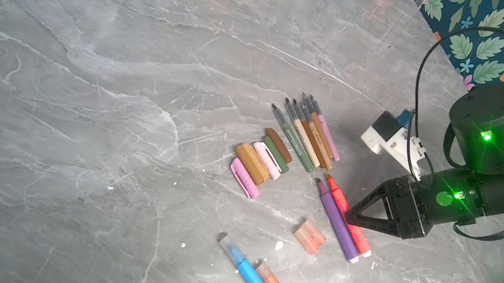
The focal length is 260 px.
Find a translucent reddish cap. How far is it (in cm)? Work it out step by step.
Location: (310, 237)
Edges: (301, 225), (319, 247)
Span in pixels = √((319 - 301)² + (247 - 225)²) = 28 px
Actual span ≈ 3.7 cm
Distance = focal length · actual span / span in pixels = 260 · 3.7 / 28 = 34.4 cm
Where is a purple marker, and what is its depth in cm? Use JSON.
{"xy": [336, 217], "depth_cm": 37.7}
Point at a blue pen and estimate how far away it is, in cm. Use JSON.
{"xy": [230, 246], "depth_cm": 31.6}
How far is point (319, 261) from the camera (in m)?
0.36
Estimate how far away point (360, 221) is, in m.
0.36
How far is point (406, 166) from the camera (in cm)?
31.6
